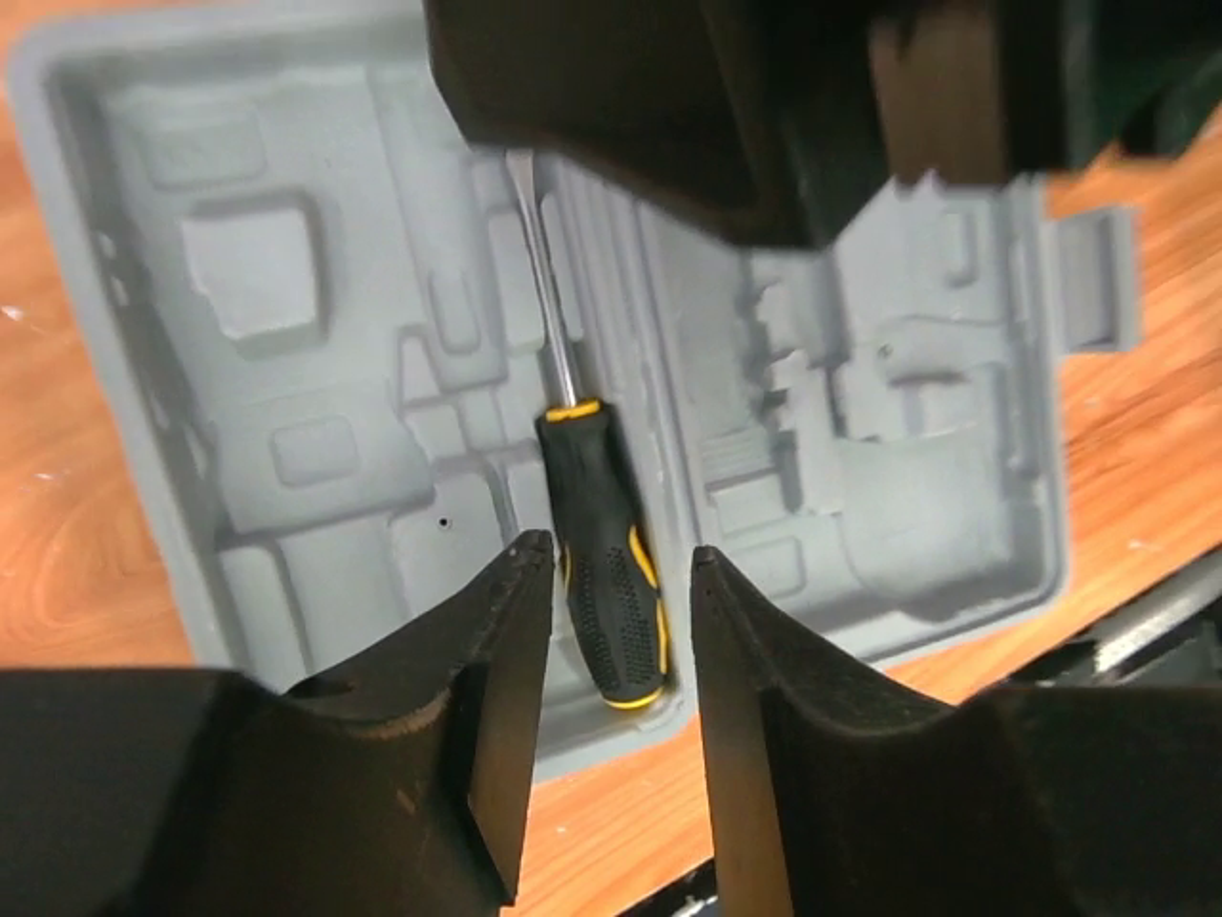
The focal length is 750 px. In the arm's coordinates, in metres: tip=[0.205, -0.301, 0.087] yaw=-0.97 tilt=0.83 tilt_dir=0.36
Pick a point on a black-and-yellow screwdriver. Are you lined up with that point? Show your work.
Black-and-yellow screwdriver: pixel (602, 575)
Spot straight below the gripper: (576, 522)
Error right in the image ≈ 0.007 m
Error up in the image ≈ -0.015 m
Image right, in the arm's axes = (cos(yaw), sin(yaw)) = (cos(-0.97), sin(-0.97)) = (0.565, -0.825)
Image up, in the arm's axes = (-sin(yaw), cos(yaw)) = (0.825, 0.565)
Move = error right * image right + error up * image up = 0.007 * (0.565, -0.825) + (-0.015) * (0.825, 0.565) = (-0.008, -0.014) m
Goal = tip + move = (0.205, -0.301) + (-0.008, -0.014) = (0.197, -0.315) m
Length of the move = sqrt((-0.008)^2 + (-0.014)^2) = 0.016 m
Lined up (within 0.02 m)? 0.016 < 0.02, so yes
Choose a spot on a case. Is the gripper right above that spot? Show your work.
Case: pixel (287, 344)
Spot straight below the gripper: (576, 522)
Error right in the image ≈ -0.072 m
Error up in the image ≈ 0.043 m
Image right, in the arm's axes = (cos(yaw), sin(yaw)) = (cos(-0.97), sin(-0.97)) = (0.565, -0.825)
Image up, in the arm's axes = (-sin(yaw), cos(yaw)) = (0.825, 0.565)
Move = error right * image right + error up * image up = -0.072 * (0.565, -0.825) + 0.043 * (0.825, 0.565) = (-0.005, 0.084) m
Goal = tip + move = (0.205, -0.301) + (-0.005, 0.084) = (0.200, -0.217) m
Length of the move = sqrt((-0.005)^2 + 0.084^2) = 0.084 m
Lined up (within 0.02 m)? 0.084 >= 0.02, so no
